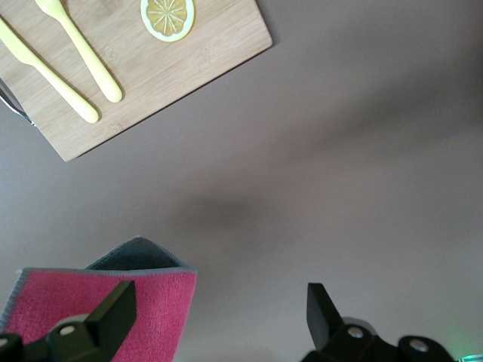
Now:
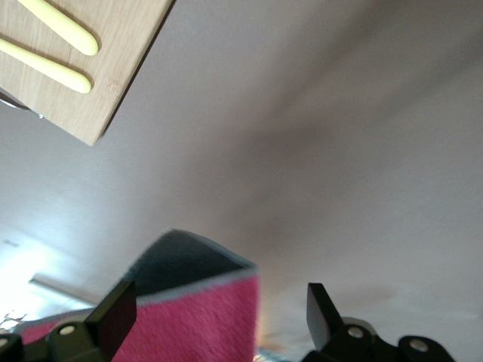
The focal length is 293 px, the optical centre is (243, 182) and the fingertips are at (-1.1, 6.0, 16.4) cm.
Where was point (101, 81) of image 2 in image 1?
[108, 119]
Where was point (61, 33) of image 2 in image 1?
[98, 81]
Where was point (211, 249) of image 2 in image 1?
[166, 254]
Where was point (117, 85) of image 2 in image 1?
[119, 127]
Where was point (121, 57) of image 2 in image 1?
[134, 111]
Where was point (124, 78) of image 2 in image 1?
[128, 124]
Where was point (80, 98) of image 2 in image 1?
[81, 124]
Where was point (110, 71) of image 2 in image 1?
[119, 116]
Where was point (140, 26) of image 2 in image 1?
[159, 100]
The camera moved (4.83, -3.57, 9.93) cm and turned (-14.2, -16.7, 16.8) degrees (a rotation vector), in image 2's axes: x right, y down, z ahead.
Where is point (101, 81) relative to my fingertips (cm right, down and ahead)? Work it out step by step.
Same point in image 1: (108, 119)
Lens distortion: small
Without the rotation = (108, 119) rotated by (14.2, 16.7, -16.8) degrees = (173, 78)
Parallax in x = 173 - 101 = 72 px
Pixels from centre = 173 - 243 = -70 px
Depth = (focal length × move right - pixels from centre × move ahead) / parallax = (293 × 4.83 - (-70) × 9.93) / 72 = (1415.19 - (-695.1)) / 72 = 2110.29 / 72 = 29.3 cm
Right of the camera ≈ -14.4 cm
Down from the camera ≈ -10.3 cm
Offset = (right, down, depth) - fingertips = (-14.4, -10.3, 29.3) - (-1.1, 6.0, 16.4) = (-13.3, -16.3, 12.9) cm
If I closed now, would that point be between the fingertips? no
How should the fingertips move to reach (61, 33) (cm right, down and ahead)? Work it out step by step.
Same point in image 1: (98, 81)
Lens distortion: small
Without the rotation = (98, 81) rotated by (14.2, 16.7, -16.8) degrees = (151, 44)
Parallax in x = 151 - 61 = 90 px
Pixels from centre = 151 - 243 = -92 px
Depth = (focal length × move right - pixels from centre × move ahead) / parallax = (293 × 4.83 - (-92) × 9.93) / 90 = (1415.19 - (-913.56)) / 90 = 2328.75 / 90 = 25.9 cm
Right of the camera ≈ -16.3 cm
Down from the camera ≈ -13.3 cm
Offset = (right, down, depth) - fingertips = (-16.3, -13.3, 25.9) - (-1.1, 6.0, 16.4) = (-15.2, -19.3, 9.5) cm
If I closed now, would that point be between the fingertips? no
